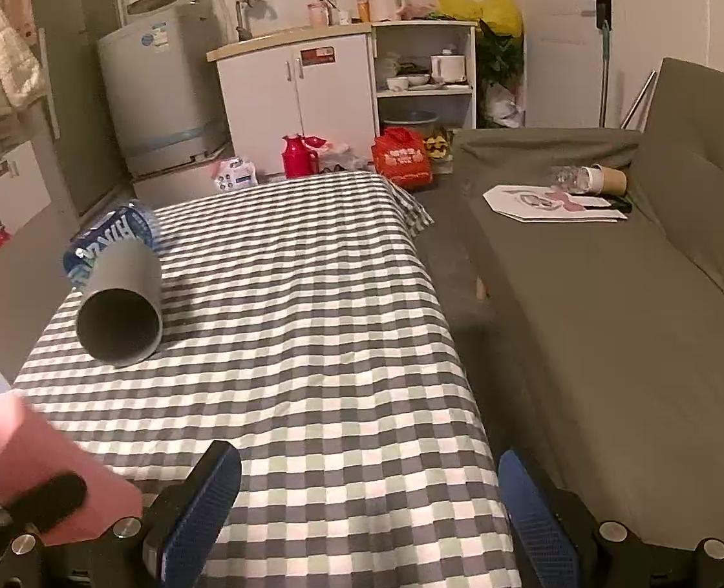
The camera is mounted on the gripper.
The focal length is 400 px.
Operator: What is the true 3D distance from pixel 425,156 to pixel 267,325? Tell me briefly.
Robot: Looks like 1599mm.
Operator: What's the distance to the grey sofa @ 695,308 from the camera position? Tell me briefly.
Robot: Approximately 547mm.
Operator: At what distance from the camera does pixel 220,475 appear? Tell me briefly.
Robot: Around 92mm.
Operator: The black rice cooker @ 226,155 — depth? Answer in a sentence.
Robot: I don't see any black rice cooker in this image.
